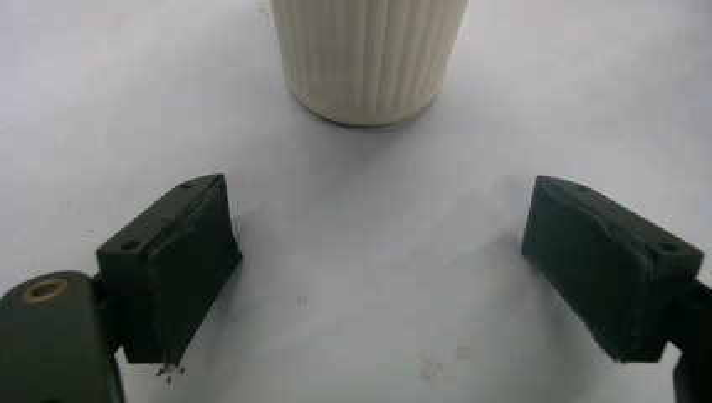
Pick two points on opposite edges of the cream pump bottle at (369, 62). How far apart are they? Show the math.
Actual span ≈ 5.0 cm
Opposite edges: (282, 62), (447, 62)
Span in the image = 447 - 282 = 165 px
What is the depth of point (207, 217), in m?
0.078
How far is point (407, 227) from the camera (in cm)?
10.5
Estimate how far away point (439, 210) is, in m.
0.108
